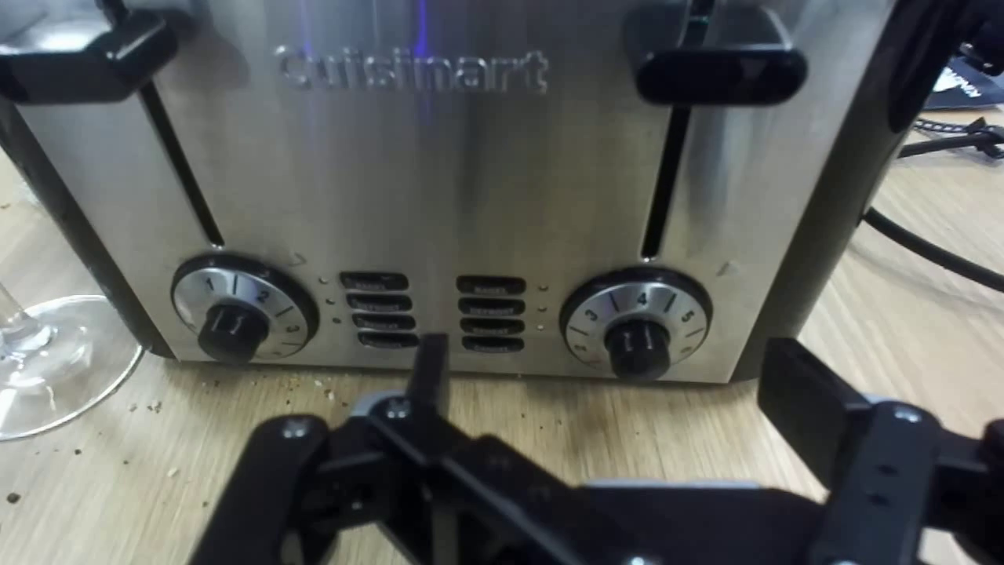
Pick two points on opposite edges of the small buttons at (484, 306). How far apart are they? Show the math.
Actual span ≈ 2.3 cm
Opposite edges: (459, 306), (524, 308)
Apparent span = √((524 - 459)² + (308 - 306)²) = 65 px
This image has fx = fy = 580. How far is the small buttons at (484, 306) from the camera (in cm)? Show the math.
Distance from the camera = focal length · actual span / apparent span = 580 · 2.3 / 65 = 20.5 cm
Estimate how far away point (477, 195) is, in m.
0.166
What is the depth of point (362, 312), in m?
0.208
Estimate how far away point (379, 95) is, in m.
0.147
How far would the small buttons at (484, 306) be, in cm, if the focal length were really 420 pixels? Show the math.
Distance from the camera = focal length · actual span / apparent span = 420 · 2.3 / 65 = 14.9 cm
